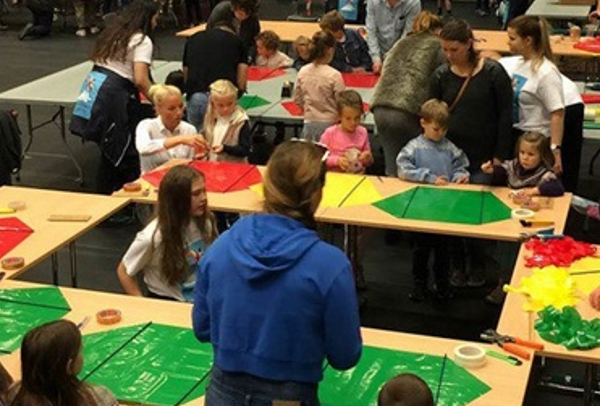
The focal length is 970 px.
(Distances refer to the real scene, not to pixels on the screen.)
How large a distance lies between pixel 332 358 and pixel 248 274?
0.33m

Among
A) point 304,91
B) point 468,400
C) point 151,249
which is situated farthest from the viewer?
point 304,91

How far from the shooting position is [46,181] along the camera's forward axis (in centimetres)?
790

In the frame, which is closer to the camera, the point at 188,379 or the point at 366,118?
the point at 188,379

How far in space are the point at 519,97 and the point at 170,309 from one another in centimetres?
273

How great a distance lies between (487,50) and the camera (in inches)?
365

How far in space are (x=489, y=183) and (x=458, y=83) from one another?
602mm

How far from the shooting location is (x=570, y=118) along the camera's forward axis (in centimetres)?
583

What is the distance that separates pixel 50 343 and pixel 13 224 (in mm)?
2161

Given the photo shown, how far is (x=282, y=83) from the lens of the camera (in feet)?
26.5

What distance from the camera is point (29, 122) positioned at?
8.31m

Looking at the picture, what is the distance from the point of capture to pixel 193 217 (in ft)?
13.9

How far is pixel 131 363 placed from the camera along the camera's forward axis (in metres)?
3.57

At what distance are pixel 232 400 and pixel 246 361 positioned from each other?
13cm

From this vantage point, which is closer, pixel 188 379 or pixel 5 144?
pixel 188 379

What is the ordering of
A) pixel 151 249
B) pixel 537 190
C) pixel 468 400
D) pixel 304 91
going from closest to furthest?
pixel 468 400, pixel 151 249, pixel 537 190, pixel 304 91

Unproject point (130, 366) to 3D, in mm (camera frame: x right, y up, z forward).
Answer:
(-613, -588, 3546)

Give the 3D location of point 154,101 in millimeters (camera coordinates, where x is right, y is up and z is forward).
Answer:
(-880, 615, 5832)

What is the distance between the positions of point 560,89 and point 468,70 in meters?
0.55

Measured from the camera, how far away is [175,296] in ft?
14.0

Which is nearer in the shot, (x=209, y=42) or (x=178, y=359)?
(x=178, y=359)

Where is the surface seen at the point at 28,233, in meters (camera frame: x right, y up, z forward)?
(-1.34, -0.15, 4.80)

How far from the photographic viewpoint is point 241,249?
2.62 metres
